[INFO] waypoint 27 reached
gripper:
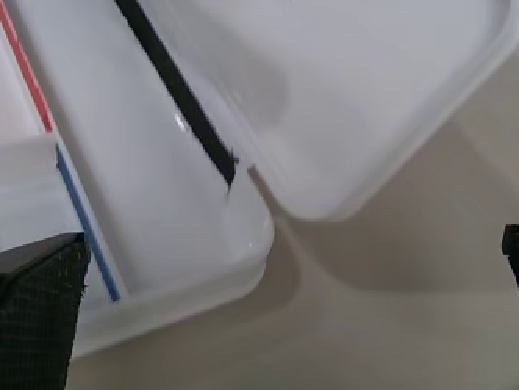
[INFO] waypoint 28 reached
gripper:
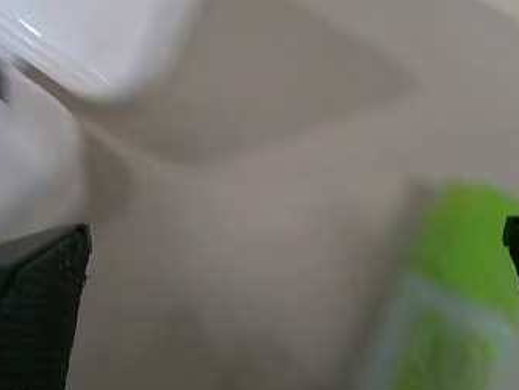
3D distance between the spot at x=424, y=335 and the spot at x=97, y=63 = 10 cm.
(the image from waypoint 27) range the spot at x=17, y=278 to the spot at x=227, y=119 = 13 cm.
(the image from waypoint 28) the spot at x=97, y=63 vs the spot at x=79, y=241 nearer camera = The spot at x=79, y=241.
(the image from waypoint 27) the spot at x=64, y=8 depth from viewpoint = 25 cm.
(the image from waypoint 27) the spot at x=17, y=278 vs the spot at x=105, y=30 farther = The spot at x=105, y=30.
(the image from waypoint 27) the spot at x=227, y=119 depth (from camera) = 20 cm.
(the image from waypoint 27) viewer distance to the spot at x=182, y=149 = 22 cm.
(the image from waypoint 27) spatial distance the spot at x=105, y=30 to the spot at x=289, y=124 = 10 cm.
